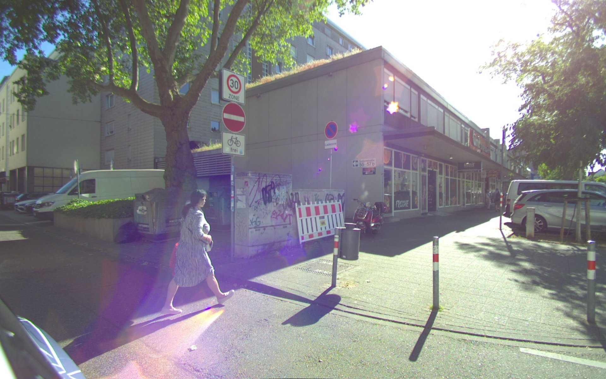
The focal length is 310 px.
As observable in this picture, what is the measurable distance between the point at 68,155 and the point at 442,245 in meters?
35.6

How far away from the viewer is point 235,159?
19133 mm

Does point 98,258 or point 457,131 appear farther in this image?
point 457,131

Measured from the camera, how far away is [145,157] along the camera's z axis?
26622mm

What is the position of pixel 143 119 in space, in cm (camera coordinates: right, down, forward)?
(-1331, -576, 2703)

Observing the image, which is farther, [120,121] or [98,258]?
[120,121]

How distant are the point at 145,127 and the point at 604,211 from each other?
2885 centimetres

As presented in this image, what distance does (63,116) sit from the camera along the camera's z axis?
31.1m

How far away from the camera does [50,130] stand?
30321mm

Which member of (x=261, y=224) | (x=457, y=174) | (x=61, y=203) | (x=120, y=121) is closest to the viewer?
(x=261, y=224)

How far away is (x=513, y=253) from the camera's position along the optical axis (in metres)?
7.09

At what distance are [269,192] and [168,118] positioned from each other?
31.4 ft

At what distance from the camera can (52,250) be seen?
8.77 m

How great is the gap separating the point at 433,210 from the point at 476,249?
12.5 m

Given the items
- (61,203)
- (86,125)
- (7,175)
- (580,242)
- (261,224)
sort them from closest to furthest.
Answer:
1. (261,224)
2. (580,242)
3. (61,203)
4. (86,125)
5. (7,175)

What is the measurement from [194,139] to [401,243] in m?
24.3

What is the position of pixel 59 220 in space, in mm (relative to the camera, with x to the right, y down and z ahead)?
(-10432, 1371, 13743)

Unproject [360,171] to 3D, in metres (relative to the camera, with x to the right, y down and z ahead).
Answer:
(2.72, -0.72, 13.65)

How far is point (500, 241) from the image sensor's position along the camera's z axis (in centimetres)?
851

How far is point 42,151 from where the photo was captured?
29813mm

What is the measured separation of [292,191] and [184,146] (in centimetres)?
904

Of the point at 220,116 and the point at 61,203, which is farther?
the point at 61,203

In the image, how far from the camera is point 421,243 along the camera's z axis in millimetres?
8243
